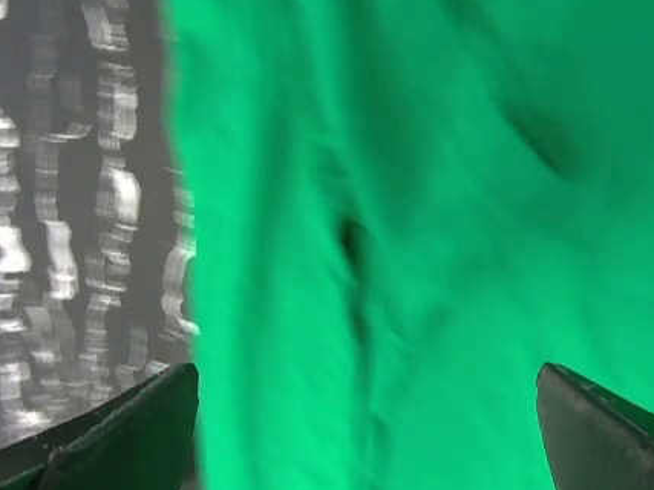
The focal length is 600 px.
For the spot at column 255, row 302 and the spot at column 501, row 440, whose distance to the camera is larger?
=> The farther one is the spot at column 255, row 302.
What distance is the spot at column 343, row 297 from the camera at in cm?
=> Looks like 25.3cm.
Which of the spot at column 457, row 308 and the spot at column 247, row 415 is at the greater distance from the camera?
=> The farther one is the spot at column 247, row 415.
